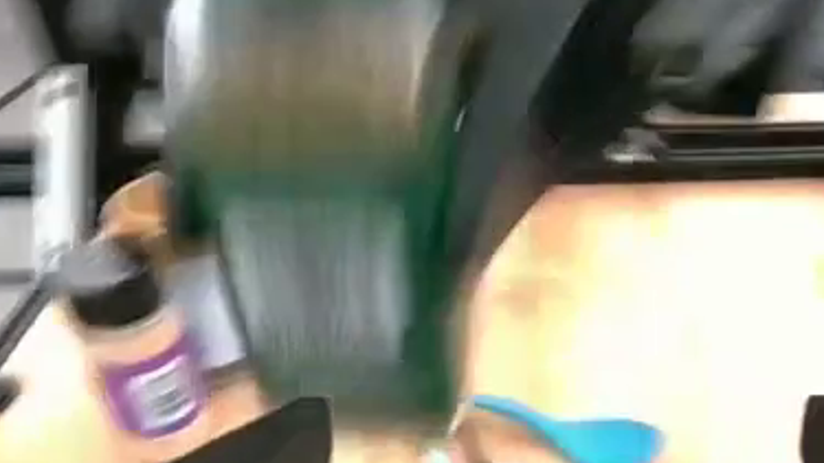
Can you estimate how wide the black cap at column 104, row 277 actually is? About 3.5 centimetres.
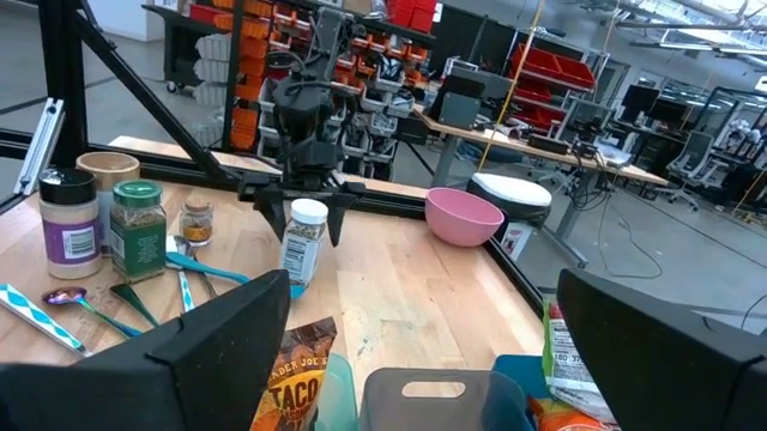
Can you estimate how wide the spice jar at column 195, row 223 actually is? About 4.0 centimetres.
